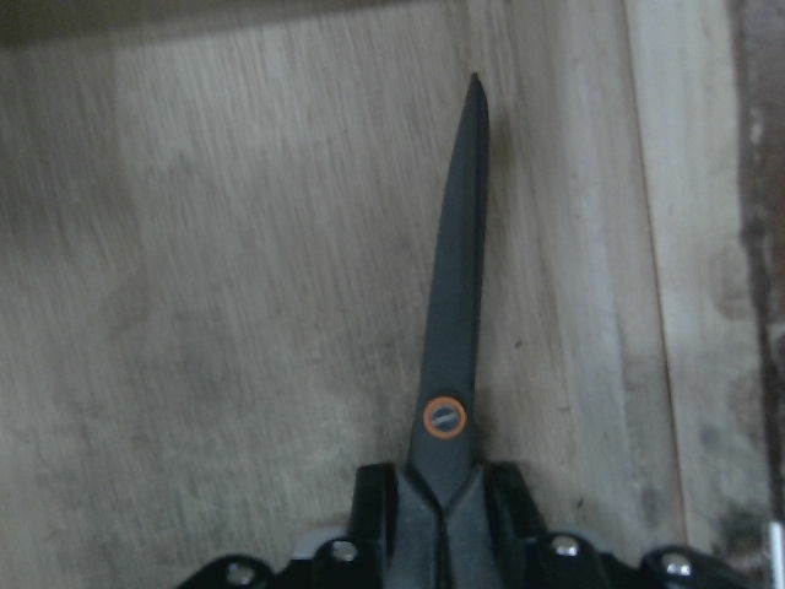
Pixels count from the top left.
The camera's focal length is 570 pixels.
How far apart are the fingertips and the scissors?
roughly 2.5 cm
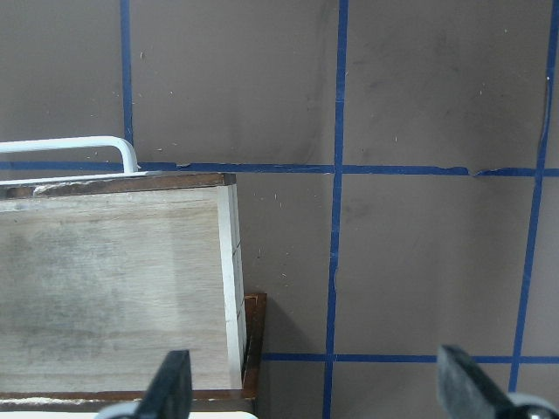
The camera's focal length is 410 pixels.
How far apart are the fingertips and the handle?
roughly 23.6 cm
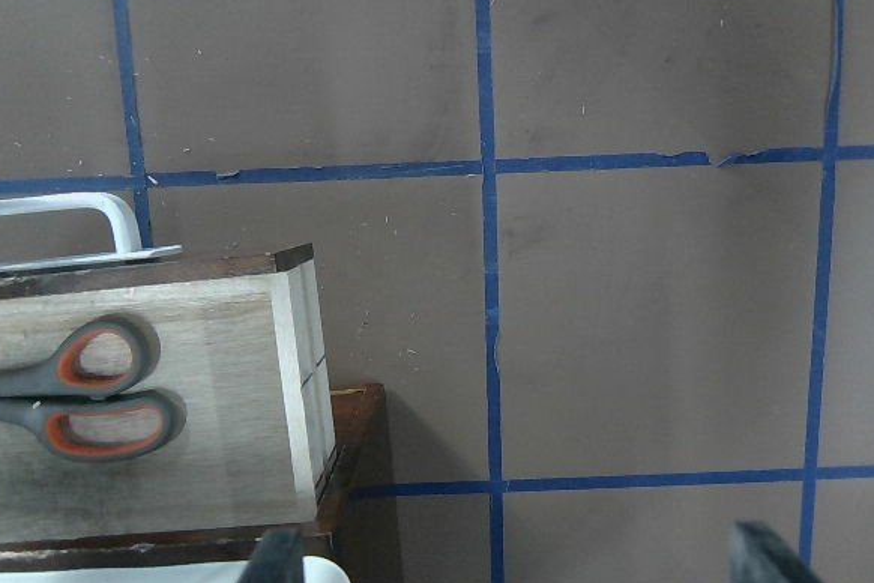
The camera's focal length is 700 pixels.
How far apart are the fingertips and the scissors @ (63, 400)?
roughly 29.3 cm
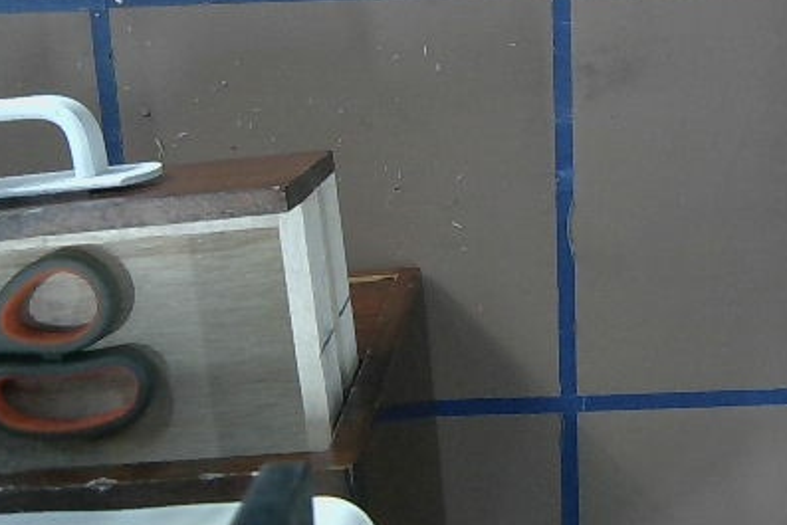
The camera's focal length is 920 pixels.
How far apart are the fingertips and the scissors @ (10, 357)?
roughly 28.6 cm
